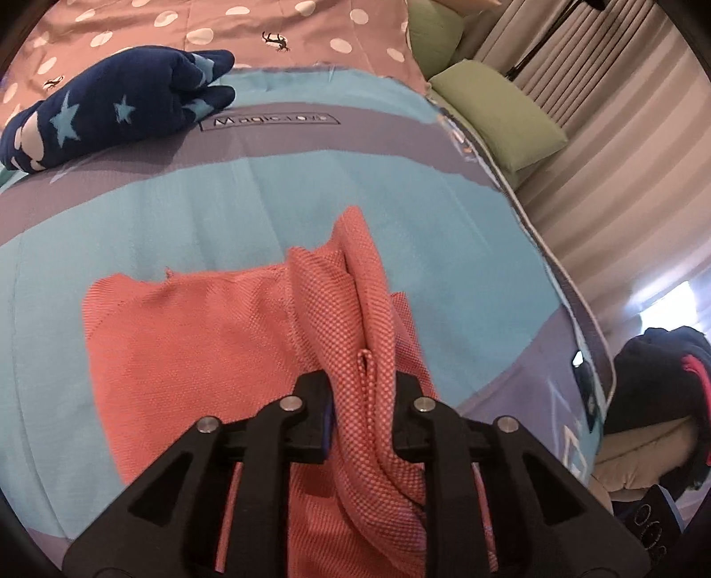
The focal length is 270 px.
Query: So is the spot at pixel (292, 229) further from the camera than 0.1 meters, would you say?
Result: yes
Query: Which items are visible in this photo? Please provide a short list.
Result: Bed, cloth, gripper, cushion, curtain
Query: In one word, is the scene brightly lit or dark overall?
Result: Bright
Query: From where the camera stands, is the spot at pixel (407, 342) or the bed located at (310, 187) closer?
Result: the spot at pixel (407, 342)
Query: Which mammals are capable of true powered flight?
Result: Bats are the only mammals capable of true powered flight.
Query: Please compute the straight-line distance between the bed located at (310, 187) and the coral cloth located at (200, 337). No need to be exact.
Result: around 0.15 meters
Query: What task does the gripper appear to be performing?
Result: It appears to be grasping and handling a piece of fabric, possibly to fold it.
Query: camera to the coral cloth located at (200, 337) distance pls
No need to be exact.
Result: around 0.12 meters
